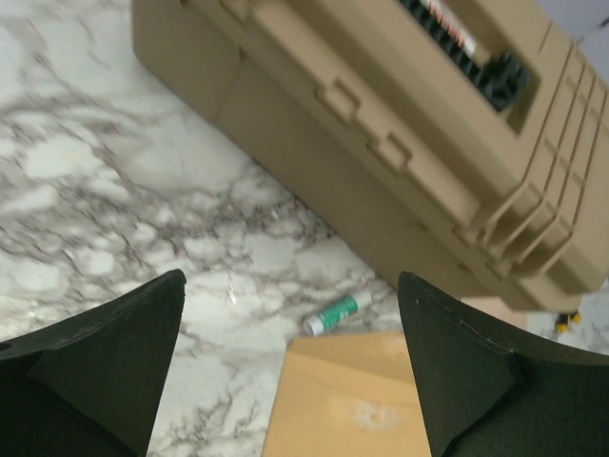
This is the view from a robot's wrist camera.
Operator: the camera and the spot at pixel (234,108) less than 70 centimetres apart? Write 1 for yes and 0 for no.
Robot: 1
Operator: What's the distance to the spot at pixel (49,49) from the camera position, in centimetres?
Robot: ~33.8 centimetres
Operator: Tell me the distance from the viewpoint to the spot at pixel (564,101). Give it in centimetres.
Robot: ~30.2 centimetres
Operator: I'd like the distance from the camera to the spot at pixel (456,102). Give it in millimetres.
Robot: ~236 millimetres
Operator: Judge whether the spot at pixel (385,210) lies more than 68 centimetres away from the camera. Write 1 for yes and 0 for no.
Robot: 0
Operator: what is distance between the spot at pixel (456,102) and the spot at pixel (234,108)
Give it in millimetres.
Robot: ~200 millimetres
